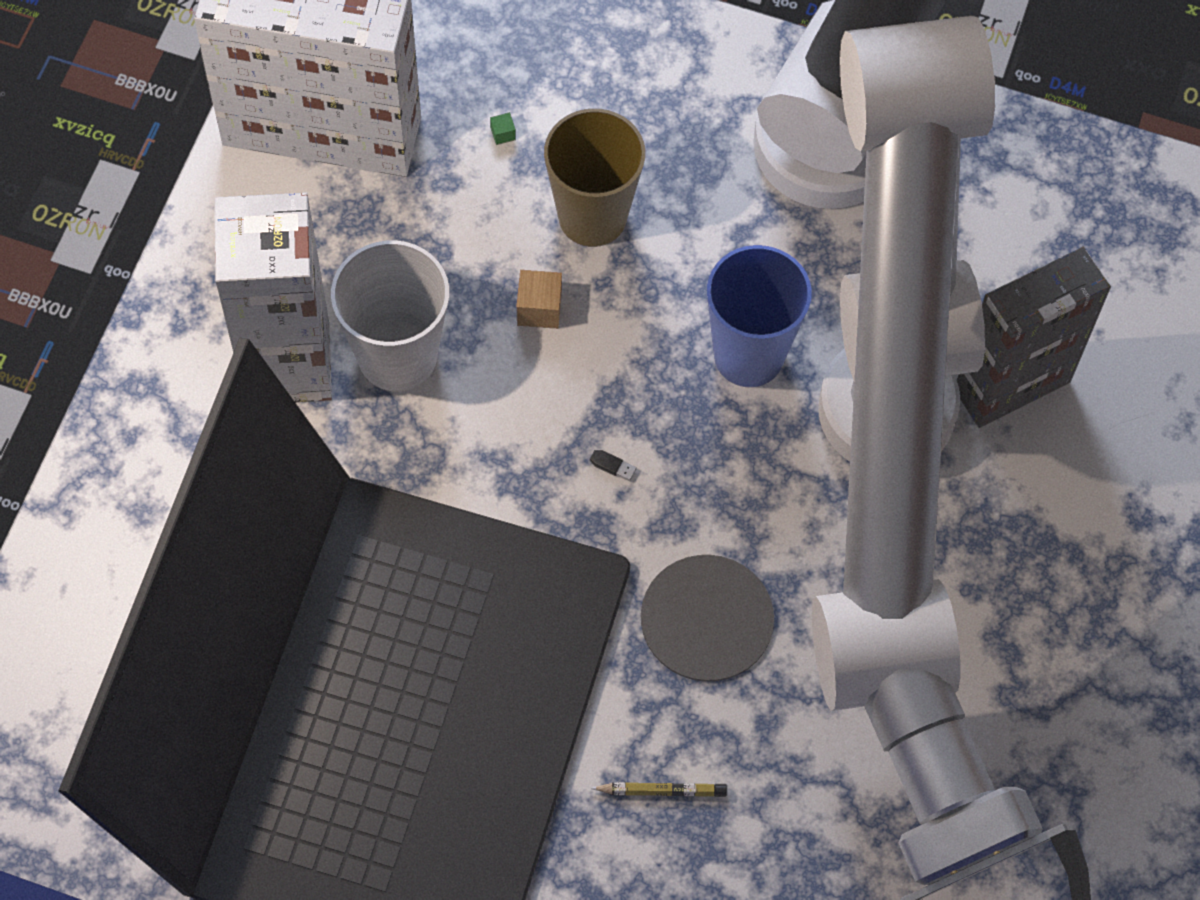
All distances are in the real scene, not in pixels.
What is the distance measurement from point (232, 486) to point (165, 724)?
0.178 meters

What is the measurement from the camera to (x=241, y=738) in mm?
1979

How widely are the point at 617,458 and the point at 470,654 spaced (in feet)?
0.664

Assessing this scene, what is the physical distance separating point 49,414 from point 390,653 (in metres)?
1.109

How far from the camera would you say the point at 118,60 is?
320.3 cm

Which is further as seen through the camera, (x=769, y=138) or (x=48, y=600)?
(x=769, y=138)

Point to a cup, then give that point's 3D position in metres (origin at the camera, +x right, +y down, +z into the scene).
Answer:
[392,310], at (-0.168, -0.113, 2.134)

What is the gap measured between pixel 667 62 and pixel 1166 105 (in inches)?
44.90

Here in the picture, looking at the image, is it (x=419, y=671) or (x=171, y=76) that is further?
(x=171, y=76)

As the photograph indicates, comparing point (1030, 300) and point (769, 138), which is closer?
point (1030, 300)

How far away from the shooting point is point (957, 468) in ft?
6.919

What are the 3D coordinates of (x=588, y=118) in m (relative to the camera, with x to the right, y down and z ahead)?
(-0.009, -0.267, 2.121)

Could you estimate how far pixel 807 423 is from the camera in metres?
2.123

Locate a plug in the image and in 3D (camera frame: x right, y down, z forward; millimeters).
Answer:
[612, 464], at (10, 12, 2097)

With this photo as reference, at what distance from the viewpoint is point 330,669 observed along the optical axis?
2.018 metres

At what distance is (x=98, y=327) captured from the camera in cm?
305.6

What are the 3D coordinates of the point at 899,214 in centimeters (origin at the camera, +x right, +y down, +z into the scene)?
(20.9, -16.4, 183.8)

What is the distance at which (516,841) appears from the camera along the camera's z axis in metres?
1.966

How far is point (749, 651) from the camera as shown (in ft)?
6.689
